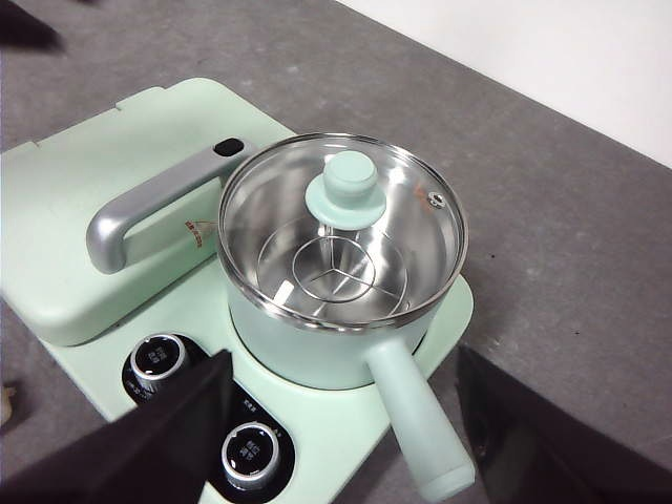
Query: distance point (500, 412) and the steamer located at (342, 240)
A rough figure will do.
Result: I'd say 22 centimetres.
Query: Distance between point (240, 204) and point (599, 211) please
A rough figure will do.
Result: Estimated: 43 centimetres.
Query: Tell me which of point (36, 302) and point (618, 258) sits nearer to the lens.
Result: Point (36, 302) is nearer.
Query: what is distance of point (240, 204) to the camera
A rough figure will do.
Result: Close to 31 centimetres.
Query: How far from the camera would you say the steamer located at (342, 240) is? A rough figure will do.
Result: Somewhere near 31 centimetres.
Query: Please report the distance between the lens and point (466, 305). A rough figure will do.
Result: About 38 centimetres from the camera.
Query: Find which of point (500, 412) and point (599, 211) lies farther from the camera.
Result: Point (599, 211) sits farther back.
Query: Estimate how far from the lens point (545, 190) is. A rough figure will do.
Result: The depth is 55 centimetres.
